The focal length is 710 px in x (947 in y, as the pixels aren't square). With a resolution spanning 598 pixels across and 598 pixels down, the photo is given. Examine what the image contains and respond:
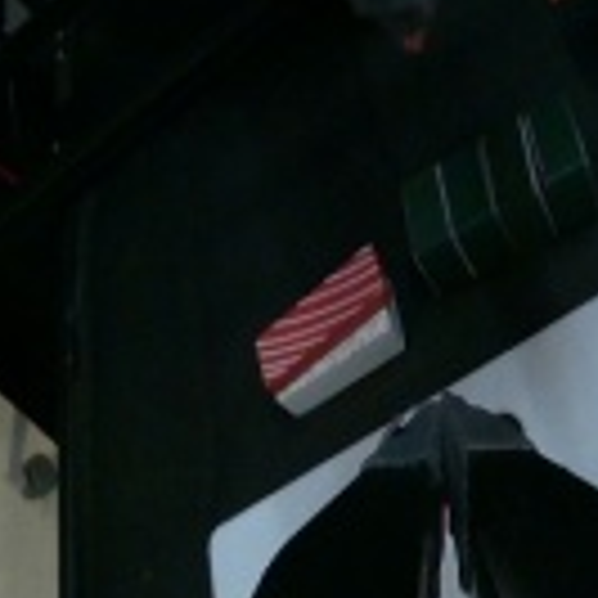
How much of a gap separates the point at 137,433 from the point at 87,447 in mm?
45

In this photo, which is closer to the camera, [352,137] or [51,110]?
[352,137]

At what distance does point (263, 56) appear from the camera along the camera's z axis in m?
0.542

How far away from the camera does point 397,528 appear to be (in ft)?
0.302

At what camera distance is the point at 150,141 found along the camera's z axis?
583 millimetres

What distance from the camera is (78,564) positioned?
459mm

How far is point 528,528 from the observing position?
8.7 centimetres

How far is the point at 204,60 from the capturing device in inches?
21.75

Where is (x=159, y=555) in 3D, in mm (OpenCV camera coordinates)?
(-81, 113, 424)

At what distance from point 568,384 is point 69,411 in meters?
0.348

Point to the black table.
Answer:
(164, 227)

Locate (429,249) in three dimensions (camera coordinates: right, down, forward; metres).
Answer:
(0.065, -0.018, 0.349)

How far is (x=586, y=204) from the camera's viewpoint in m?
0.335

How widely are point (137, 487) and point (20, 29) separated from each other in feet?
1.307

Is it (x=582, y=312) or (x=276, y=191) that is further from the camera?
(x=276, y=191)

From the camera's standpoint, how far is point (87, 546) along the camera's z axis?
0.461 metres

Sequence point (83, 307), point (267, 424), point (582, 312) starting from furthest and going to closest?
point (83, 307) > point (267, 424) > point (582, 312)

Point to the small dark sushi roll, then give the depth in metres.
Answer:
(510, 191), 0.332 metres

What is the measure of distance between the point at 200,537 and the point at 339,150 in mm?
200
